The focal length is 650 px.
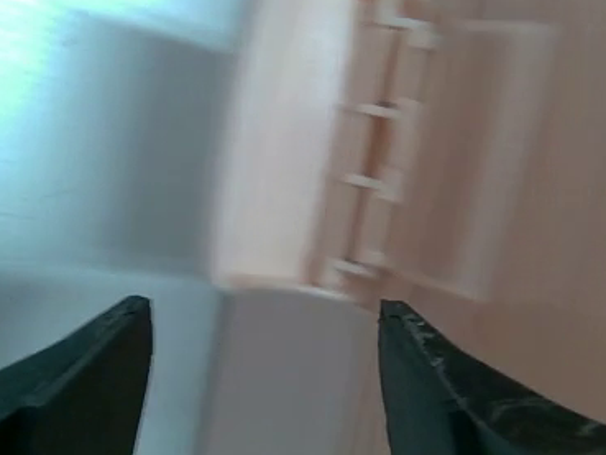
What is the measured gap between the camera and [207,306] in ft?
0.914

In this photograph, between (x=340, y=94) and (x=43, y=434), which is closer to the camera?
(x=43, y=434)

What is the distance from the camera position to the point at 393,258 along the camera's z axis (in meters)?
0.186

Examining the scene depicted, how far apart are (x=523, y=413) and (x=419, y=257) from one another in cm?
10.2

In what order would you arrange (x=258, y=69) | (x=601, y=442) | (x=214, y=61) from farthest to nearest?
(x=214, y=61), (x=258, y=69), (x=601, y=442)

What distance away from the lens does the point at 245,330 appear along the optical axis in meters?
0.283

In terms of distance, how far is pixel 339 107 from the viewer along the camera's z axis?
176 millimetres

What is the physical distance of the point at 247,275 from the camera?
17.0 centimetres

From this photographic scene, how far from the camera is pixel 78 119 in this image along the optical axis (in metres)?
0.232

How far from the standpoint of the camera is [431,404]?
93mm

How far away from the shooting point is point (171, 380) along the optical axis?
27.6 centimetres

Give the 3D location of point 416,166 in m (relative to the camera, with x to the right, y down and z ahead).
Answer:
(0.032, -0.017, 0.182)

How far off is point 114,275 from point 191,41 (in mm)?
96

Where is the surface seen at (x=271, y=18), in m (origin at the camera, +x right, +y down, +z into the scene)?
(-0.008, -0.051, 0.160)

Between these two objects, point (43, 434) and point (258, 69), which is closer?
point (43, 434)

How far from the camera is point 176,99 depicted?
252 mm

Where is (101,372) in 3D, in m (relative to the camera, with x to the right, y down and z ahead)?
(-0.035, 0.025, 0.109)

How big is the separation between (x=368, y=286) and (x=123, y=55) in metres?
0.128

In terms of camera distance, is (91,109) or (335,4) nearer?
(335,4)

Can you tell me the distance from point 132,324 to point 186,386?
16.1 cm

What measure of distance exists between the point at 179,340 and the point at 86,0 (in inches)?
5.49

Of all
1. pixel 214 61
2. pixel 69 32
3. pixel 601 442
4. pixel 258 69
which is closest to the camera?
pixel 601 442
